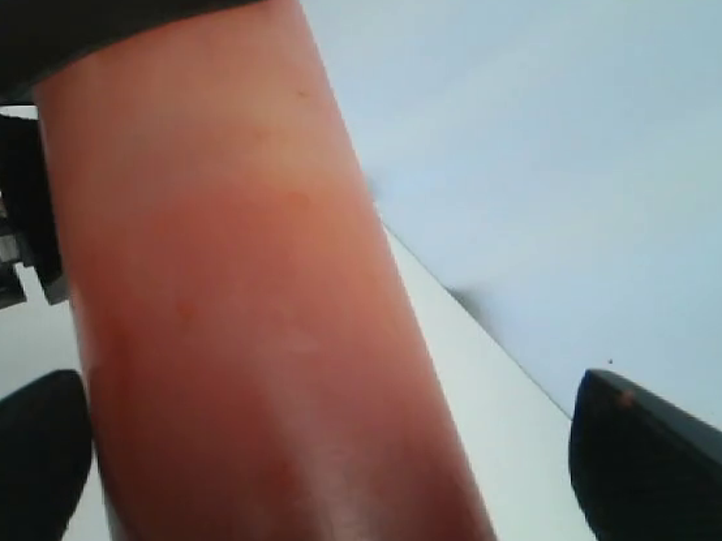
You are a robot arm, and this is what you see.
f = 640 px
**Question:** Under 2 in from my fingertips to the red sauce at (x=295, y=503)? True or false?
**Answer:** true

